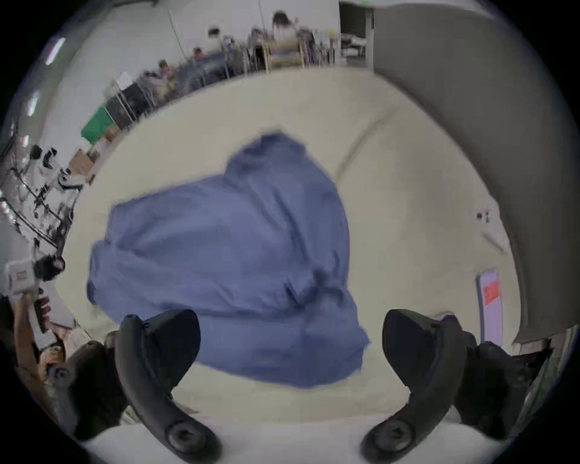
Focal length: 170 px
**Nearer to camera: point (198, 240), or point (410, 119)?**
point (198, 240)

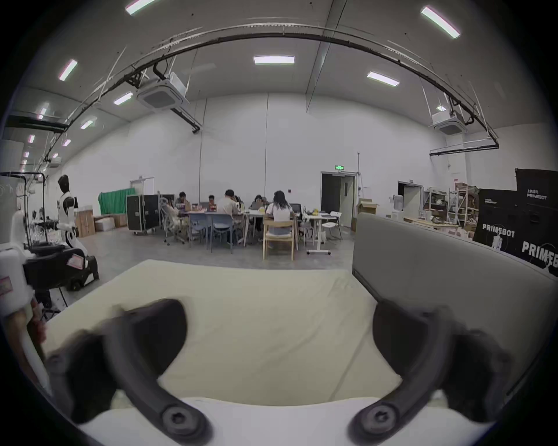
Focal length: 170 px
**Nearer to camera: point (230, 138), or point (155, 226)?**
point (155, 226)

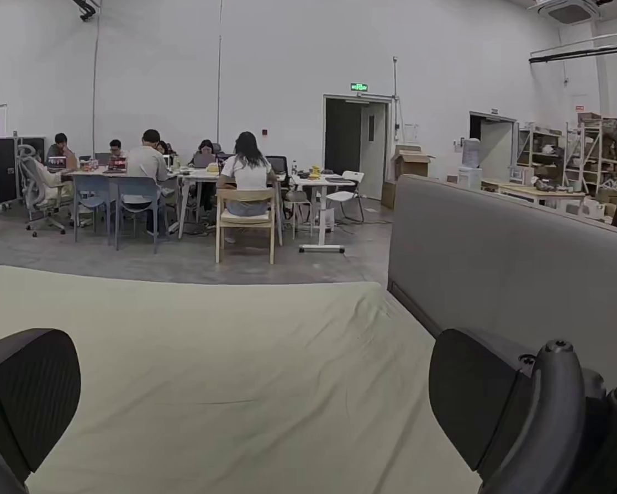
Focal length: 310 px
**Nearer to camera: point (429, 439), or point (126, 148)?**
point (429, 439)

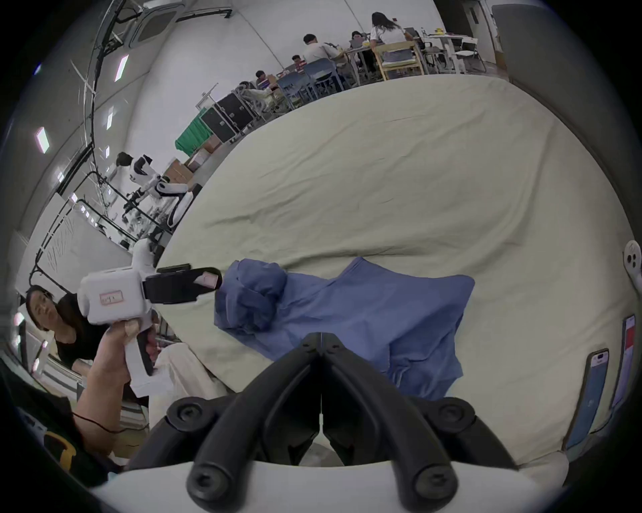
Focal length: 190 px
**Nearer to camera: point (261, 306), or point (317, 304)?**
point (317, 304)

